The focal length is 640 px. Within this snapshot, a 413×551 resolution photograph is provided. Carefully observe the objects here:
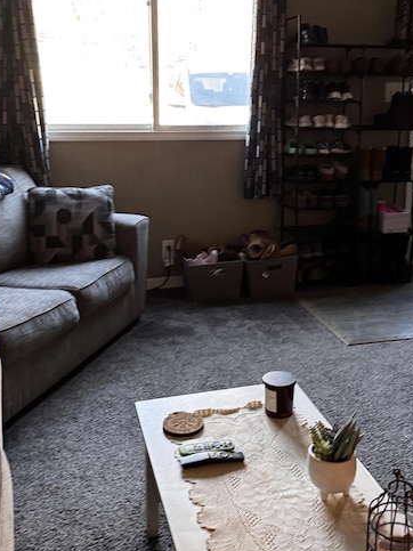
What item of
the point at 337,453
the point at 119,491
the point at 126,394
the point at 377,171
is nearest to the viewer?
the point at 337,453

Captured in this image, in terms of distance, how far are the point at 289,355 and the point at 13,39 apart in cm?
232

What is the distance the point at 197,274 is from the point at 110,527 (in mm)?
1982

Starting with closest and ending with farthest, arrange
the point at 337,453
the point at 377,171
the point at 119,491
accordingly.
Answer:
the point at 337,453, the point at 119,491, the point at 377,171

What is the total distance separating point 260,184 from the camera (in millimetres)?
4137

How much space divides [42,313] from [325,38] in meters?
2.47

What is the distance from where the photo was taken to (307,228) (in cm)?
436

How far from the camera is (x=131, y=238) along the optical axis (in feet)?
11.4

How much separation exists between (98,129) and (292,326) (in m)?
1.69

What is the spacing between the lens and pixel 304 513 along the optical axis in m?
1.50

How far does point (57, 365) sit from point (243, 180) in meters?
1.88

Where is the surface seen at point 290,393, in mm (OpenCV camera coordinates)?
(241, 332, 1856)

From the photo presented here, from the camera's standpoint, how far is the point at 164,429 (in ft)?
5.96

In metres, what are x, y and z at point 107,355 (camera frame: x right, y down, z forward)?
(-0.48, 0.39, 3.28)

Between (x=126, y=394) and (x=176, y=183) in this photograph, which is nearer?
(x=126, y=394)

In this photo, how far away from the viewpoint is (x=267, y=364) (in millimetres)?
3131

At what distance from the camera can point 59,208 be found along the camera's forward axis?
342cm

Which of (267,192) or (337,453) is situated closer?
(337,453)

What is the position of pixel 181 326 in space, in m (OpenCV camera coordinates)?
(-0.13, 0.28, 3.61)

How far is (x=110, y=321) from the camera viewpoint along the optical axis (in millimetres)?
3314

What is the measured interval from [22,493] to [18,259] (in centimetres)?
141

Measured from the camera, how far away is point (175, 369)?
3.11m

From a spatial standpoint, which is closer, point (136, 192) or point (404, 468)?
point (404, 468)
